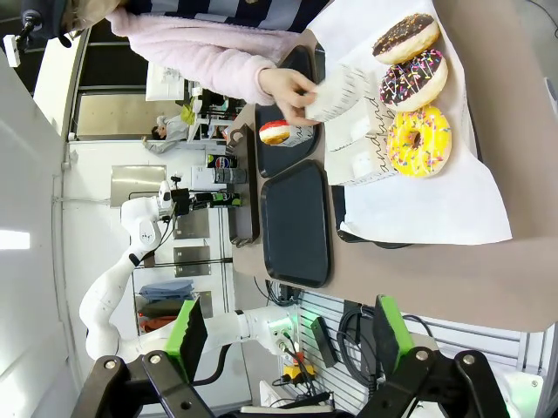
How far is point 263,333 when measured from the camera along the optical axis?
1.068 meters

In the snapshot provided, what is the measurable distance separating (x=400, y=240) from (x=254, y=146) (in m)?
0.693

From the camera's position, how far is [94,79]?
3.390 metres

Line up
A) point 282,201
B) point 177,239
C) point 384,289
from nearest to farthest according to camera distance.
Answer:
point 384,289 < point 282,201 < point 177,239

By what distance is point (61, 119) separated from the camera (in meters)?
3.049

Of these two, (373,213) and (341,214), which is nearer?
(373,213)

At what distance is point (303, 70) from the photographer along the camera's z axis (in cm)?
63.9

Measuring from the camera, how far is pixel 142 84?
3.648 meters

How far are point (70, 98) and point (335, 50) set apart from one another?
399.8cm

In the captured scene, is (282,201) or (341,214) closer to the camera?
(341,214)

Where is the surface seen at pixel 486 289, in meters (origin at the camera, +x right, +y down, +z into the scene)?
(0.230, 0.083, 0.293)

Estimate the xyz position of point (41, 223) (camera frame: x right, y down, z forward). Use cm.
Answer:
(-243.6, 8.3, 258.2)

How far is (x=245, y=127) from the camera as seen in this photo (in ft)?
3.394

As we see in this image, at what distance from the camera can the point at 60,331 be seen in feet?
9.042

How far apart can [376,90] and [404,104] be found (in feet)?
0.352

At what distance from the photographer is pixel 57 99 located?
3.012m

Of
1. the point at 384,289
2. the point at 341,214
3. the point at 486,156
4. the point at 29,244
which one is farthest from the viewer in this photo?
the point at 29,244

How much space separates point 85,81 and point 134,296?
2.879 meters

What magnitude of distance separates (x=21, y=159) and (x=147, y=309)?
2.314 m

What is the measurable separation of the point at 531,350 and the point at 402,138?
1.198 feet

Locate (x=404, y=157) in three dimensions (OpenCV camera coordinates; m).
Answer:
(0.149, -0.070, 0.354)

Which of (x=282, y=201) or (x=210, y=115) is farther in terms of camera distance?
(x=210, y=115)

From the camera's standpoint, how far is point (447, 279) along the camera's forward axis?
34.6cm
